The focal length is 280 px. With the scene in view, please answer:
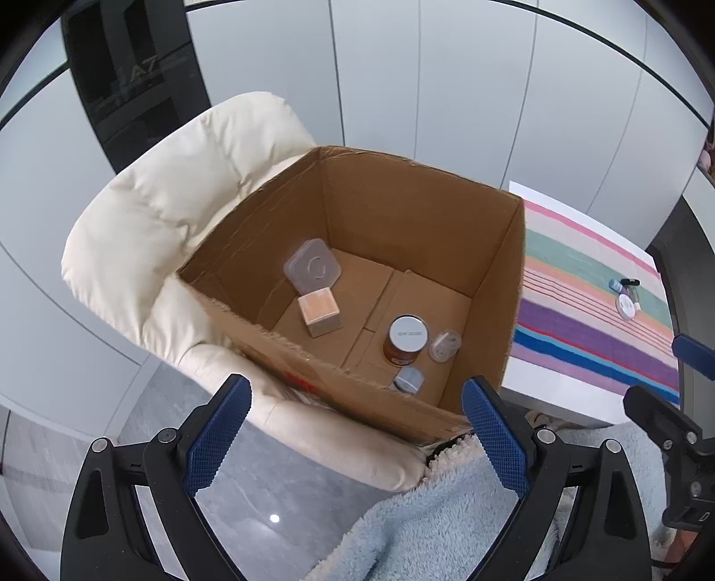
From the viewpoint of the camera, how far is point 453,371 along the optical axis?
0.369 metres

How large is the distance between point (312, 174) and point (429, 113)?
1048 millimetres

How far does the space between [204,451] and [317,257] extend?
0.390 metres

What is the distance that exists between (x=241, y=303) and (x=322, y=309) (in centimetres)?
11.8

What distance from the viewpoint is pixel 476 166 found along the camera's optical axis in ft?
3.763

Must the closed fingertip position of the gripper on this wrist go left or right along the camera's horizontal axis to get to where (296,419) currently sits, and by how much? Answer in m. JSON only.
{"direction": "left", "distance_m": 0.060}

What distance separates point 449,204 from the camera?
1.120 feet

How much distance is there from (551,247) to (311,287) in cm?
49.3

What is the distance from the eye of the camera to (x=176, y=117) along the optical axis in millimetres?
558

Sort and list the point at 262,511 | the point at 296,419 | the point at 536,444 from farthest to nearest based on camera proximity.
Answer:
the point at 262,511 → the point at 296,419 → the point at 536,444

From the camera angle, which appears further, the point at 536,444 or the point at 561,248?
the point at 561,248

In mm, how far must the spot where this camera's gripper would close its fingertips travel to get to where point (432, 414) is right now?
74

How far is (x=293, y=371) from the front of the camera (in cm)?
26.5

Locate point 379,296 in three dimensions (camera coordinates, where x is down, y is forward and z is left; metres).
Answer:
(-0.010, 0.467, -0.040)

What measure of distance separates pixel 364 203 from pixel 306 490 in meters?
0.742

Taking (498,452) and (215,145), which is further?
(215,145)

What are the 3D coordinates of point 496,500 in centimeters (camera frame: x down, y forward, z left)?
(18.6, 18.3, -13.2)

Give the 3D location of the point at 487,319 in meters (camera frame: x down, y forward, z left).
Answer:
(0.020, 0.295, -0.153)

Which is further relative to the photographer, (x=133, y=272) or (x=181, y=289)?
(x=181, y=289)

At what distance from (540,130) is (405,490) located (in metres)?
1.328

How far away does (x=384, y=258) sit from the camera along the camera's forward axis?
49.0 cm

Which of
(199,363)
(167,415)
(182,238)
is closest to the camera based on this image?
(199,363)

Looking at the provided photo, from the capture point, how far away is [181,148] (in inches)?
12.90

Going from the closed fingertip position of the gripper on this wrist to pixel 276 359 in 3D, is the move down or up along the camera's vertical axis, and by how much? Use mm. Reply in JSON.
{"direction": "down", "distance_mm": 22}

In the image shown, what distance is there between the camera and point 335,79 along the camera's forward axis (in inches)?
41.88

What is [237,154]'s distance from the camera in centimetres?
41.2

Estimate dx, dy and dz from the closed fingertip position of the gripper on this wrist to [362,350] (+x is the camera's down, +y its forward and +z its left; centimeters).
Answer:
(3.9, 28.6, -1.0)
